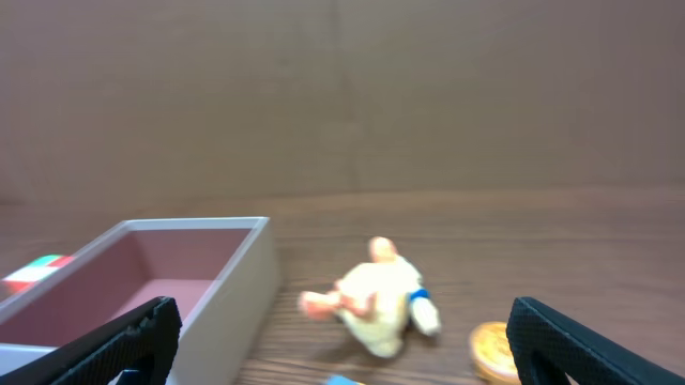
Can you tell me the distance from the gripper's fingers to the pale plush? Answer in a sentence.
Right now, the pale plush is 18.2 cm from the gripper tips.
